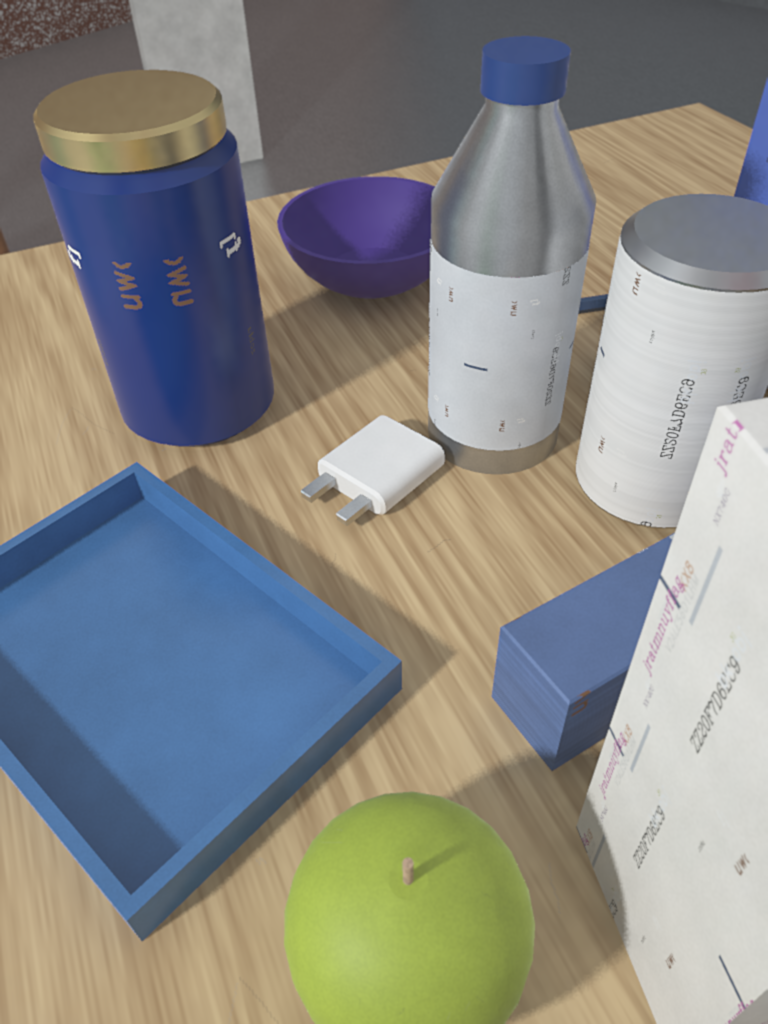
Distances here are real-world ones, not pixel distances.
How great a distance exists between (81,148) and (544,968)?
311 millimetres

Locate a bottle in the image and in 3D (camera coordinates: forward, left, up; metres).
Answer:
(508,266), at (0.305, -0.046, 0.092)

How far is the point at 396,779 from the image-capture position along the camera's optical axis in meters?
0.277

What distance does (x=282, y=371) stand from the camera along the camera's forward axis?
0.441m

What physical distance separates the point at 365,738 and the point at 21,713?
0.125m

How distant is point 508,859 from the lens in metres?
0.211

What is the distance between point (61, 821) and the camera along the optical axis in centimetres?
25.1

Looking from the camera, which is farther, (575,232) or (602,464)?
(602,464)

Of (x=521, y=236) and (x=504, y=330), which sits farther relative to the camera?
(x=504, y=330)

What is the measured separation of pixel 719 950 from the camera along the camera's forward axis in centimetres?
17.8

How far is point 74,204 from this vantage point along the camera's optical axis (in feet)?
1.020

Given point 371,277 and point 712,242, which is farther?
point 371,277

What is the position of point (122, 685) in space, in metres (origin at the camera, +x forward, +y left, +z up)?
(0.302, 0.097, -0.064)

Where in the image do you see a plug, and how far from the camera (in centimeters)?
(376, 468), 36.5 centimeters

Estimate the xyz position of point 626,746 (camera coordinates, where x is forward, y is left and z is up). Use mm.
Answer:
(209, -62, -60)

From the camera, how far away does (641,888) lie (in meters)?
0.217

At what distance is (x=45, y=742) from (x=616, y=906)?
19.6 centimetres

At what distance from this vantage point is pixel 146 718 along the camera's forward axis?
29.2 centimetres

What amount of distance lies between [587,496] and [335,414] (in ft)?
0.436
